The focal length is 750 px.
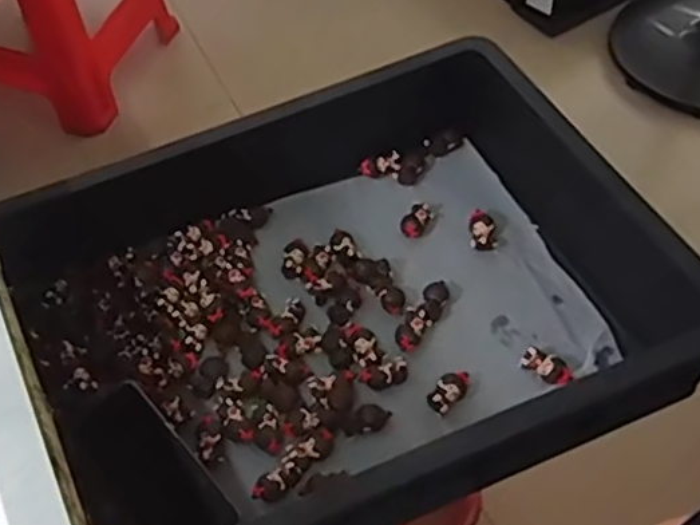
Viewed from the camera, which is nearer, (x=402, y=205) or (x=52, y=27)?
(x=402, y=205)

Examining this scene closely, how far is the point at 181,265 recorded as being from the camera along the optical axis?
77.0cm

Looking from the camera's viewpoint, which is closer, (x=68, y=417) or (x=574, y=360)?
(x=68, y=417)

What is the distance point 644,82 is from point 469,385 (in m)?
1.103

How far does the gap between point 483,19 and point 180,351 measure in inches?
47.00

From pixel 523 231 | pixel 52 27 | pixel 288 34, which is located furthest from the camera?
pixel 288 34

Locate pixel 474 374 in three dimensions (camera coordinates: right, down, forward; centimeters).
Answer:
(11.2, 10.5, 71.0)

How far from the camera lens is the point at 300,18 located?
1.754 metres

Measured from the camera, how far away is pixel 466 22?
1605 mm

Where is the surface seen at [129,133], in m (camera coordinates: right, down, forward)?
(-0.504, -0.291, 1.672)

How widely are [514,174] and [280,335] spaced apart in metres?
0.305

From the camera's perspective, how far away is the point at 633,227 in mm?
691

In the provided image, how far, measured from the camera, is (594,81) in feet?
5.270

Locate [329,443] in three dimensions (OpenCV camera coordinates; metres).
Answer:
(-0.020, 0.162, 0.664)

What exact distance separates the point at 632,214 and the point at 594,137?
949 mm

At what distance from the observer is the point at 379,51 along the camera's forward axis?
158.4cm

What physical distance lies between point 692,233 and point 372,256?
35.90 inches

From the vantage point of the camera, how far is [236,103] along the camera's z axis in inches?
66.83

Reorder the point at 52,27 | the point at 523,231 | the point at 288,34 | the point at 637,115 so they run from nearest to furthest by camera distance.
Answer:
the point at 523,231 → the point at 52,27 → the point at 637,115 → the point at 288,34

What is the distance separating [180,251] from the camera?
0.781 m

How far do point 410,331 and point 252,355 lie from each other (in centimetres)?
15.3

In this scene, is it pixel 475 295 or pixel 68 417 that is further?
pixel 475 295

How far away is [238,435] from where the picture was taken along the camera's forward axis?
2.169ft
